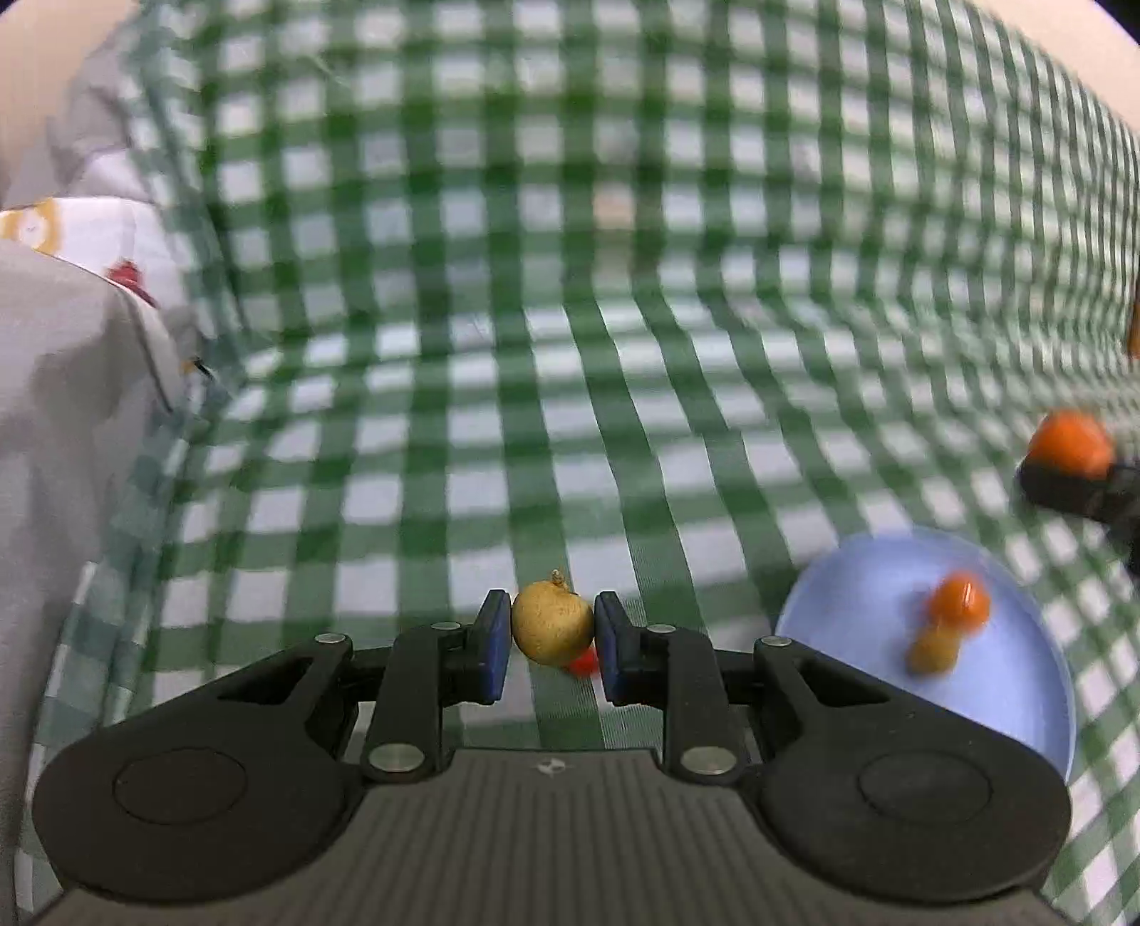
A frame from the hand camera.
Operator: Is the small yellow fruit near (552, 622) narrow enough for the fingers, given they open to 9.4 mm?
1: No
2: Yes
Robot: 1
Operator: For the small yellow fruit near (552, 622) to reach the checked cloth near (655, 300), which depth direction relative to the camera is needed: farther or closer?
1: farther
2: closer
Robot: 1
Operator: To reach the checked cloth near (655, 300), which vertical direction in the picture must the small yellow fruit near (552, 622) travel?
1: up
2: down
Robot: 1
